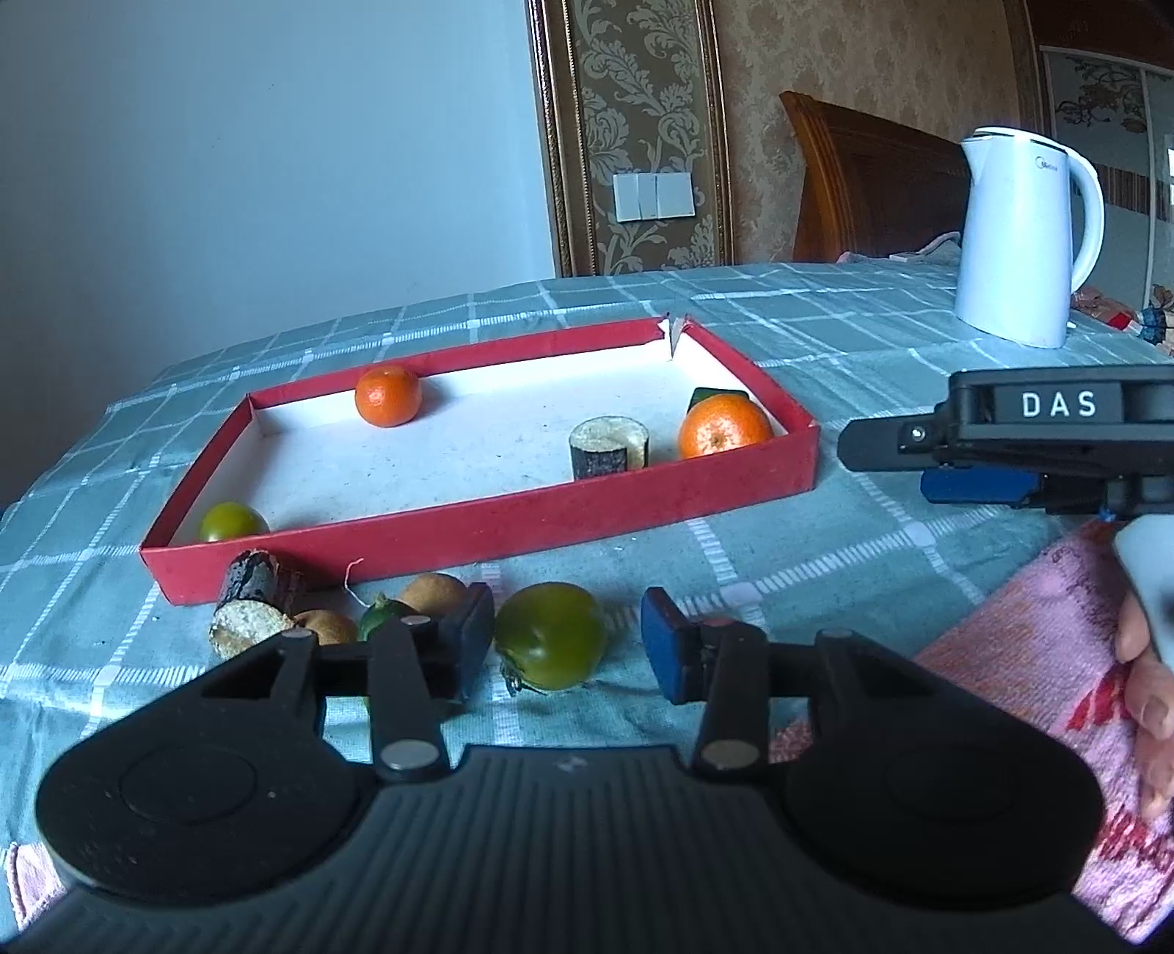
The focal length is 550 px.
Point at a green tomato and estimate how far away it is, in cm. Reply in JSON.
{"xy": [548, 634], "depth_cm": 14.8}
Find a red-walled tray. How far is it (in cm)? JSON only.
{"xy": [475, 481], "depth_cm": 27.5}
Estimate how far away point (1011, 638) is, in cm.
13.0
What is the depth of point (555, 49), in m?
0.720
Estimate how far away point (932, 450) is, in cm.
14.6
